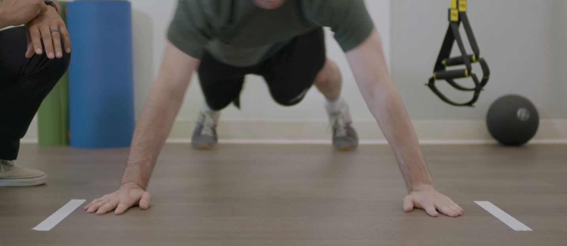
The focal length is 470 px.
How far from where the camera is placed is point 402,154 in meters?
1.25

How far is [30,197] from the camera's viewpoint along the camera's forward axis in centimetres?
141

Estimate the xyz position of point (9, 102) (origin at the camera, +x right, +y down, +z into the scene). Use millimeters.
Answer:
(-848, -64, 1467)

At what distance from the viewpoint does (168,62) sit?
48.2 inches

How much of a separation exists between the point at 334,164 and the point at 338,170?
179mm

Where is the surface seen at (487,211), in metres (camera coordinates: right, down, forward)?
(0.55, 0.24, 1.28)

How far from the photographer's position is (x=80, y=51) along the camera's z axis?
261cm

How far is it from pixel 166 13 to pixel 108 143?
887 millimetres

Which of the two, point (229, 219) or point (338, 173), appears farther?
point (338, 173)

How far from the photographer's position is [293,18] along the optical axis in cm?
129

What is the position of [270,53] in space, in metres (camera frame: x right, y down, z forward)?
(-0.05, -0.26, 1.78)

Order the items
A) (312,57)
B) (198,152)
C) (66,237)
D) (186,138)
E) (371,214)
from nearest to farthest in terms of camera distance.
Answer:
(66,237), (371,214), (312,57), (198,152), (186,138)

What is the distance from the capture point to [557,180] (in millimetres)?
1750

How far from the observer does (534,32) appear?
2.88m

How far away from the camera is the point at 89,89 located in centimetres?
262

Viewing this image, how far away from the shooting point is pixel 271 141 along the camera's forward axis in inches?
116

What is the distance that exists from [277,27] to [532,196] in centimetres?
94

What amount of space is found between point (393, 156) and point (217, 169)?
0.92 metres

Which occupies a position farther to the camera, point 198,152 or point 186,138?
point 186,138

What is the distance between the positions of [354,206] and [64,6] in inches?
84.9

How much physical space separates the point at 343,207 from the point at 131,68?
1.84 m

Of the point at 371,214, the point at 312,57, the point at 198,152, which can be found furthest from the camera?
the point at 198,152

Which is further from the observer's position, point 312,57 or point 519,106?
point 519,106
